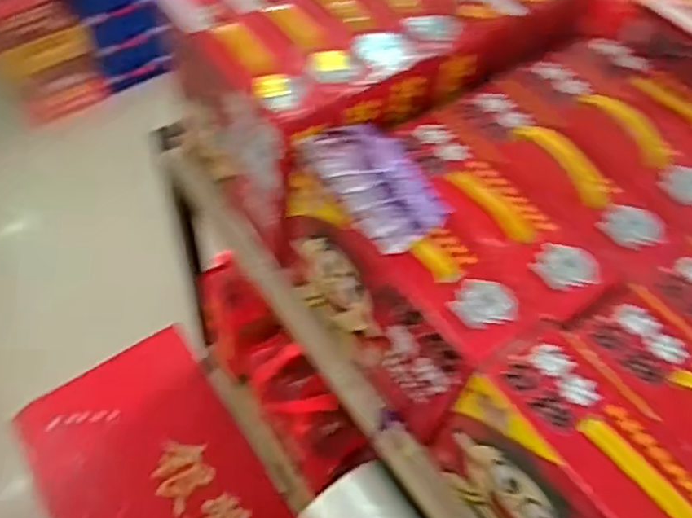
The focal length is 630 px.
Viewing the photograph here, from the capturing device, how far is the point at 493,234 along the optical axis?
0.653 metres

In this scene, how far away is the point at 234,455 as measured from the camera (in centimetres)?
152.8

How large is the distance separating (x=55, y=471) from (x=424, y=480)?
43.55 inches

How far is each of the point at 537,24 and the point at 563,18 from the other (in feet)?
0.213

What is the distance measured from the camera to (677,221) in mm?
676

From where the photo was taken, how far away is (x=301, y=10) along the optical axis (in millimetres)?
732

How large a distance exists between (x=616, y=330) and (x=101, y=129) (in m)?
1.863

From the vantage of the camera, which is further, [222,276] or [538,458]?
[222,276]

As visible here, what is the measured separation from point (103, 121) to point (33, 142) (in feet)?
0.846

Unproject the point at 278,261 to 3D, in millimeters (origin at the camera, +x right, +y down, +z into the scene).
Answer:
(-87, 3, 795)

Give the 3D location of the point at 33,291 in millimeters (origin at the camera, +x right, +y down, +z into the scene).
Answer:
(-1112, 116, 2132)

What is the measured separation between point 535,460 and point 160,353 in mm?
1210

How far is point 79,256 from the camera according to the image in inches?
84.86

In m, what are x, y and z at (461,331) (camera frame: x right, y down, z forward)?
(0.101, 0.065, 0.586)

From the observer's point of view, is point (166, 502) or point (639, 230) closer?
point (639, 230)

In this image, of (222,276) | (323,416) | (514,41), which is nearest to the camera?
(514,41)

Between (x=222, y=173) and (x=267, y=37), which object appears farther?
(x=222, y=173)

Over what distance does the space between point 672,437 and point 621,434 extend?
0.038 metres

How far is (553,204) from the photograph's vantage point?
26.42 inches

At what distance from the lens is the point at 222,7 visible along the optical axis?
72.7cm

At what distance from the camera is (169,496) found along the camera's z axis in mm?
1451

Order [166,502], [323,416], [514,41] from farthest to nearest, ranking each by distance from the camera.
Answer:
[166,502]
[323,416]
[514,41]

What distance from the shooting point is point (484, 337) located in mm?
586
